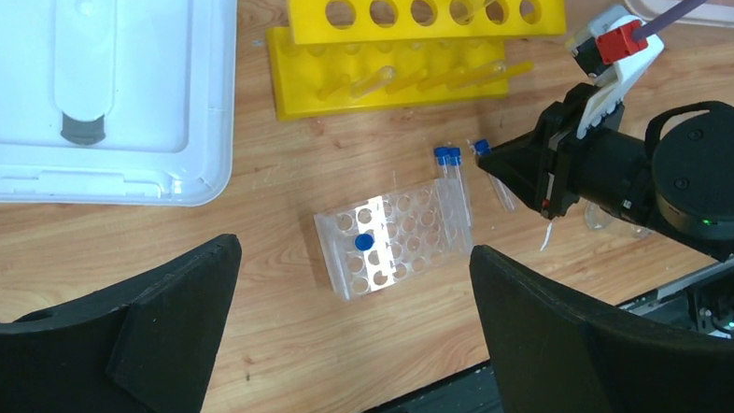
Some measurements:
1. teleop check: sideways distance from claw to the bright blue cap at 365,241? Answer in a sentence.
The lateral move that lines the hand up with the bright blue cap at 365,241 is 0.7cm to the right.
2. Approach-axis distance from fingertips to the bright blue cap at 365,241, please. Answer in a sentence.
The approach depth from the fingertips to the bright blue cap at 365,241 is about 8.2cm.
